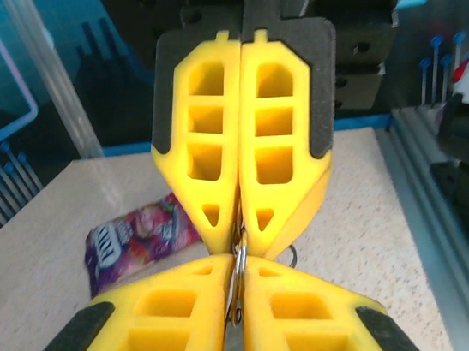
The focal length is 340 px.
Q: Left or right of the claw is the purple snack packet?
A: left
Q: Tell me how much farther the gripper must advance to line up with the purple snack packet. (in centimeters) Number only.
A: 28.7
